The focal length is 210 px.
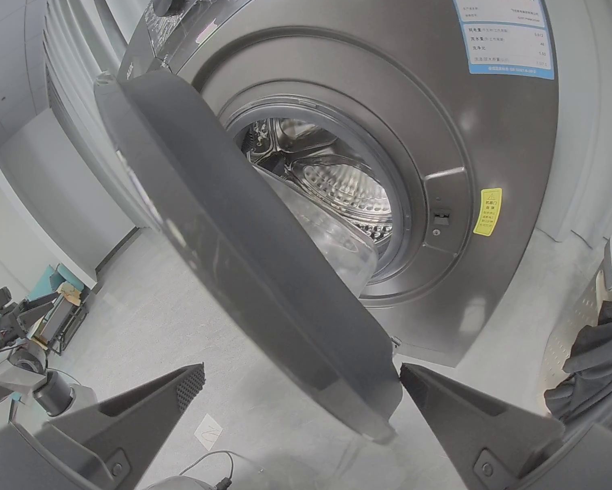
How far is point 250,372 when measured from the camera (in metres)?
0.620

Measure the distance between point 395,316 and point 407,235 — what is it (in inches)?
7.63

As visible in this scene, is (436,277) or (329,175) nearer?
(436,277)

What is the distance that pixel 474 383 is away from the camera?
0.370 meters

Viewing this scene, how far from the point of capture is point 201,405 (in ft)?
1.866

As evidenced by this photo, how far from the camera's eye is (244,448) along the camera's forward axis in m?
0.429

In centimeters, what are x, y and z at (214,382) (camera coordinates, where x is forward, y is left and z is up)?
(62.7, 33.1, -49.3)

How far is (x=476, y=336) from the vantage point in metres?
0.282

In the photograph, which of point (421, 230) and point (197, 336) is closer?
point (421, 230)

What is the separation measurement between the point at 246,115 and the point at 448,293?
34.1 cm

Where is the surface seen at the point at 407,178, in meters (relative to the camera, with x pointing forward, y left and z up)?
(0.192, -0.098, 0.065)

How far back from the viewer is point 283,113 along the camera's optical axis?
0.197 m

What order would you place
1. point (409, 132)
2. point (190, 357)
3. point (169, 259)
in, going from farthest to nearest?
point (169, 259)
point (190, 357)
point (409, 132)

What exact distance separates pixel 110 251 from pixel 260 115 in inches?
136.41

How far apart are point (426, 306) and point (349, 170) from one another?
0.384 metres

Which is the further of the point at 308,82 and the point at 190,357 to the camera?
the point at 190,357

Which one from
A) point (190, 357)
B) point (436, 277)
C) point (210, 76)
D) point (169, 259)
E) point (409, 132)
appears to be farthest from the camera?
point (169, 259)

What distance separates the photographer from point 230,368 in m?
0.655

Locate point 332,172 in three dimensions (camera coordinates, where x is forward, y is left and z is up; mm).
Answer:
(570, -75, 200)

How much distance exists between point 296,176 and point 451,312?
54.5 centimetres

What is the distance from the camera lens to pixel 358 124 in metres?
0.178

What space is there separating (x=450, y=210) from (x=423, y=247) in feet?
0.196

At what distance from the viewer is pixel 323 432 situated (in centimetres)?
41.9
